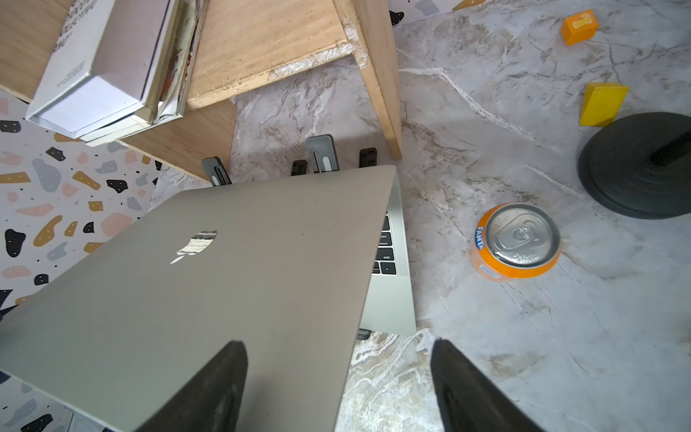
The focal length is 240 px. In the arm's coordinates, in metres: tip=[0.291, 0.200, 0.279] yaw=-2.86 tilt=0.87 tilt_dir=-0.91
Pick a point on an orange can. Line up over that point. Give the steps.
Orange can: pixel (516, 249)
Where the gripper would land: (349, 349)
Offset right in the image ≈ 0.096 m
Offset up in the image ≈ 0.060 m
Image right, in the arm's axes = (cos(yaw), sin(yaw)) = (cos(-2.86), sin(-2.86)) = (-0.961, -0.278)
Image up, in the arm's axes = (-sin(yaw), cos(yaw)) = (0.278, -0.961)
Move = offset right × image right + offset up × image up = 0.096 × (-0.961, -0.278) + 0.060 × (0.278, -0.961) = (-0.076, -0.084) m
Goal = tip + move = (0.291, 0.200) + (-0.076, -0.084) = (0.215, 0.116) m
Length of the move = √((-0.076)² + (-0.084)²) = 0.113 m
Lined up before the move (within 0.02 m)? 0.113 ≥ 0.02, so no
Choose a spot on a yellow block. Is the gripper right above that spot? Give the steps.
Yellow block: pixel (605, 95)
Where the gripper would land: (349, 349)
Offset right in the image ≈ 0.234 m
Offset up in the image ≈ 0.238 m
Image right, in the arm's axes = (cos(yaw), sin(yaw)) = (cos(-2.86), sin(-2.86)) = (-0.961, -0.278)
Image up, in the arm's axes = (-sin(yaw), cos(yaw)) = (0.278, -0.961)
Move = offset right × image right + offset up × image up = 0.234 × (-0.961, -0.278) + 0.238 × (0.278, -0.961) = (-0.159, -0.294) m
Goal = tip + move = (0.291, 0.200) + (-0.159, -0.294) = (0.132, -0.094) m
Length of the move = √((-0.159)² + (-0.294)²) = 0.334 m
Lined up (within 0.02 m)? 0.334 ≥ 0.02, so no
